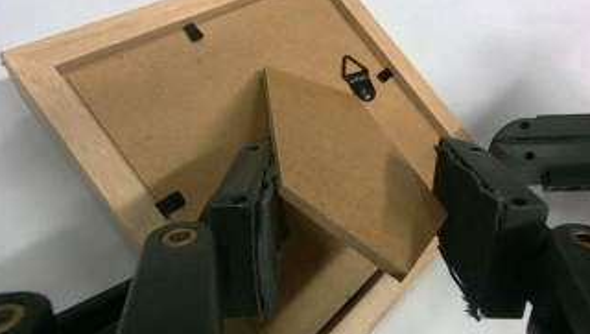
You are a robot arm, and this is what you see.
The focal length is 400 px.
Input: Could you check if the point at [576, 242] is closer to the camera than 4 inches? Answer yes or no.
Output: yes
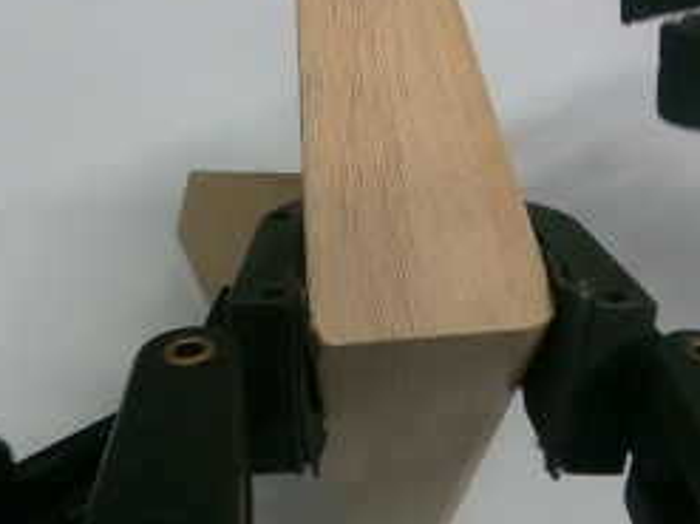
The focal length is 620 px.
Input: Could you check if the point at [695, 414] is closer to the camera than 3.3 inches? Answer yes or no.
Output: yes
